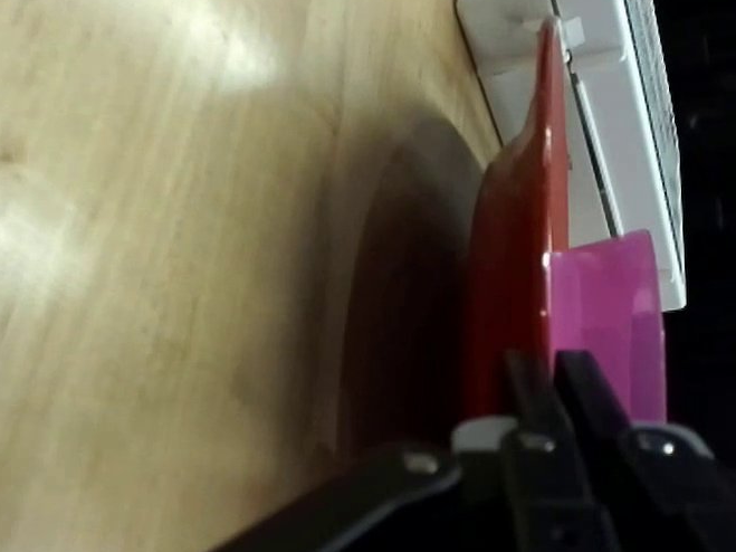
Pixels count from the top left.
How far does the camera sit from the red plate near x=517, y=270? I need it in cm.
18.7 cm.
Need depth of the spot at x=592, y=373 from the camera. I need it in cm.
15.0 cm.
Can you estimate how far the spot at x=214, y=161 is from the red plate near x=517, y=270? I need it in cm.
7.1 cm.
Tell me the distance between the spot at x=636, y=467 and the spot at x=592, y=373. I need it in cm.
3.5 cm.
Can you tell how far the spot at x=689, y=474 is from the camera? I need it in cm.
11.4 cm.
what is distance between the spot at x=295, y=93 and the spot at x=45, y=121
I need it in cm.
8.7 cm.
